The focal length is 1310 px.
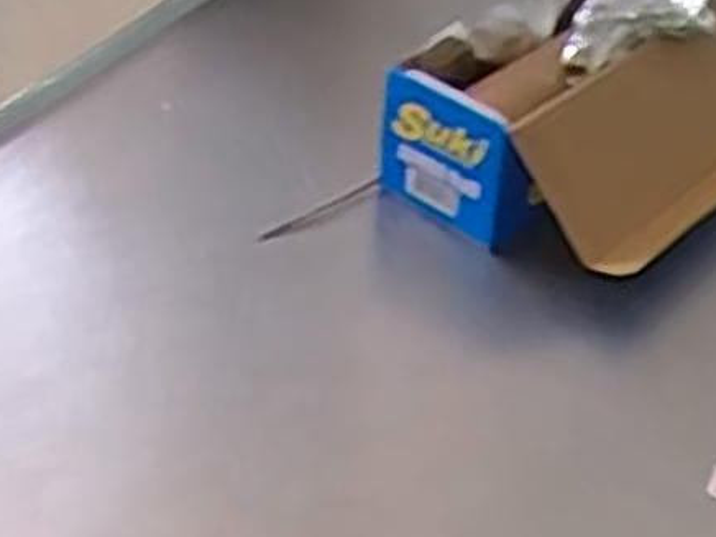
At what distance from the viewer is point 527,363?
0.924 meters

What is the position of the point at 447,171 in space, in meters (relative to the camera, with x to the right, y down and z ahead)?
(0.063, -0.068, 0.918)

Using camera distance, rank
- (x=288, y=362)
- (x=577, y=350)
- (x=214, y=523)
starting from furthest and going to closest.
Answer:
(x=577, y=350), (x=288, y=362), (x=214, y=523)

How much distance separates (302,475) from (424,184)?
26.1 centimetres

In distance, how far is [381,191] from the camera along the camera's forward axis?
0.980 m

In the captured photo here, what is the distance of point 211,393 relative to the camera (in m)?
0.803

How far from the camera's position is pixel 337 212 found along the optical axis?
3.116 ft

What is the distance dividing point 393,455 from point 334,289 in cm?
14.6

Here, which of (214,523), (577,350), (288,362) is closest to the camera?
(214,523)

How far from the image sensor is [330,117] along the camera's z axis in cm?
152.8

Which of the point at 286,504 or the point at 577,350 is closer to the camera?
the point at 286,504

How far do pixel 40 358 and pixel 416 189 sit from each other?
11.68 inches

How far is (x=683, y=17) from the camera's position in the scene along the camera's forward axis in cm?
98.2

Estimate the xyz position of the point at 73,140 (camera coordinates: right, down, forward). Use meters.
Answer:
(-0.226, -0.102, 1.034)

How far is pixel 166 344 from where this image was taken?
0.828 m

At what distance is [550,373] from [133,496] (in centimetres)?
33.2

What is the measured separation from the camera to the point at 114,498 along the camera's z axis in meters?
0.744

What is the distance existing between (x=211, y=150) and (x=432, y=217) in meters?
0.172

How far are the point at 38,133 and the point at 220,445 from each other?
359 mm

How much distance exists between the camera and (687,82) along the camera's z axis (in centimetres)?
94.1

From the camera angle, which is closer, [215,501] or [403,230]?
[215,501]

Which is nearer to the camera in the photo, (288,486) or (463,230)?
(288,486)

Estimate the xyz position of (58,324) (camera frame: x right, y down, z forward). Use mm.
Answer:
(-192, 36, 839)
